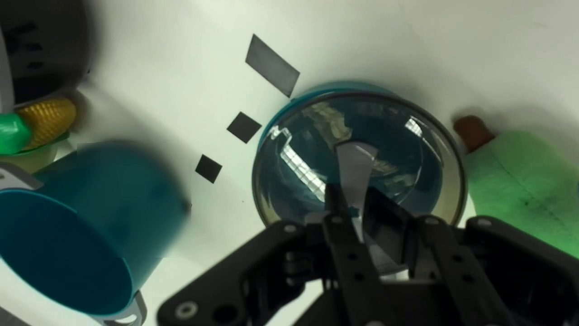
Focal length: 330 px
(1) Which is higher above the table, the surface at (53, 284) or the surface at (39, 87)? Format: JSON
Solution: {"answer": "surface at (53, 284)"}
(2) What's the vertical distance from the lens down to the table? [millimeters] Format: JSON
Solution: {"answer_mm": 202}
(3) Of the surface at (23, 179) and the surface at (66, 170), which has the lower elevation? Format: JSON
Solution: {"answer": "surface at (66, 170)"}
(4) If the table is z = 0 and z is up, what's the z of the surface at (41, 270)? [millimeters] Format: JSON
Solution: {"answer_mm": 67}
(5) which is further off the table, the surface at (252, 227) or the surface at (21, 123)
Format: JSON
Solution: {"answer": "surface at (21, 123)"}
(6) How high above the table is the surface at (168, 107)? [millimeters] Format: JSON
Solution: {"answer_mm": 0}
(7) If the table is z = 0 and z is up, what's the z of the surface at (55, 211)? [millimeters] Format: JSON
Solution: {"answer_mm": 34}
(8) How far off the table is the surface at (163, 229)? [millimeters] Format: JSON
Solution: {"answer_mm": 37}
